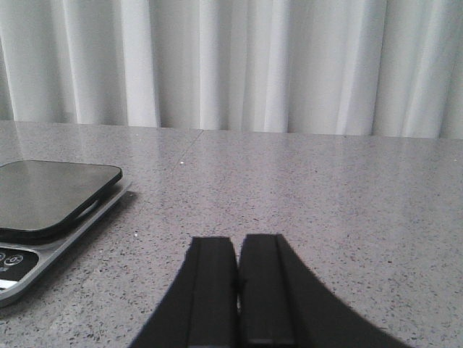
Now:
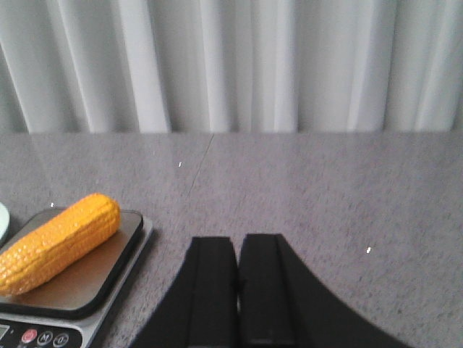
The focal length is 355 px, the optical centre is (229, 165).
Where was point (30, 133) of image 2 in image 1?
[15, 120]
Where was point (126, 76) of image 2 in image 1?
[120, 69]
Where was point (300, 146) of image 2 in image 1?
[289, 142]
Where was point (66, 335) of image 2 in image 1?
[21, 256]
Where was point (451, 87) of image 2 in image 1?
[437, 95]
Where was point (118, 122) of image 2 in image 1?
[107, 116]
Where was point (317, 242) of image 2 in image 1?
[303, 208]
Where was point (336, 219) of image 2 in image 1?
[324, 193]
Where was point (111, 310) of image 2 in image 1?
[76, 249]
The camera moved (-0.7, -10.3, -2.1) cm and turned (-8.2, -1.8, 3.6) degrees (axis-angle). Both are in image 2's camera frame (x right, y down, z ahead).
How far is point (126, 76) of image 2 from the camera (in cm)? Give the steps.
Match in image 1: (120, 69)
Lens distortion: small
Without the rotation = (120, 69) rotated by (8.2, 1.8, -3.6) degrees = (119, 20)
Disparity in y = 20 - 76 = -56 px
Pixels from centre = 20 - 165 = -145 px
Depth = (focal length * move down - pixels from centre * move ahead) / disparity = (355 * (-10.3) - (-145) * (-2.1)) / (-56) = (-3656.5 - 304.5) / (-56) = -3961 / (-56) = 70.7 cm
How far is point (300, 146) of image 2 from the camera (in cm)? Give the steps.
Match in image 1: (289, 142)
Lens distortion: small
Without the rotation = (289, 142) rotated by (8.2, 1.8, -3.6) degrees = (299, 86)
Disparity in y = 86 - 146 = -60 px
Pixels from centre = 86 - 165 = -79 px
Depth = (focal length * move down - pixels from centre * move ahead) / disparity = (355 * (-10.3) - (-79) * (-2.1)) / (-60) = (-3656.5 - 165.9) / (-60) = -3822.4 / (-60) = 63.7 cm
